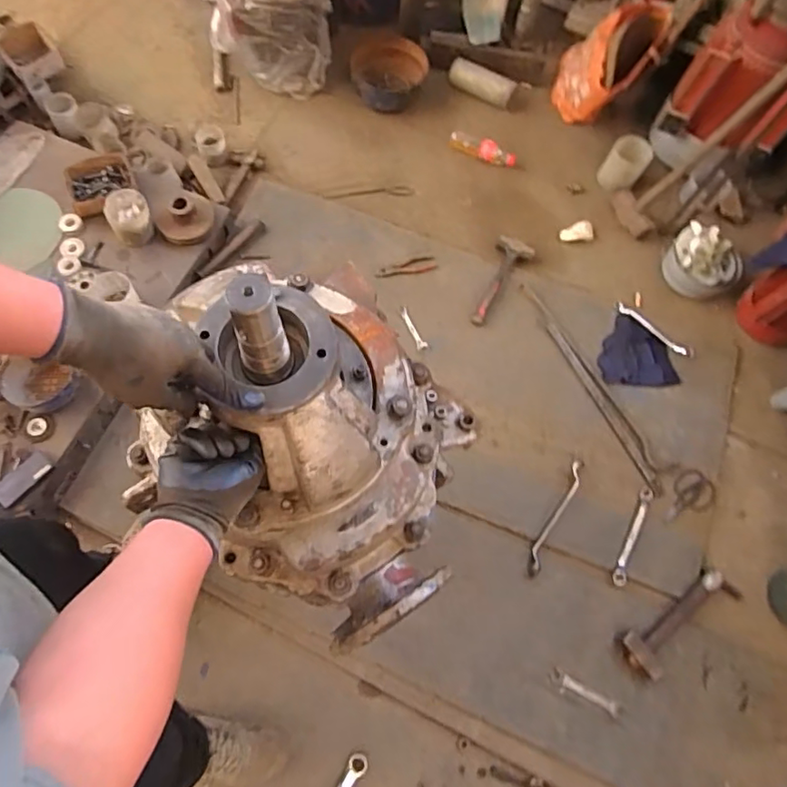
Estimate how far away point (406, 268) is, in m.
1.698
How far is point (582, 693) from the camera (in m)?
1.275
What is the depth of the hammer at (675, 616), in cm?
131.6
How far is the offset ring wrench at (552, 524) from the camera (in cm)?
141.7
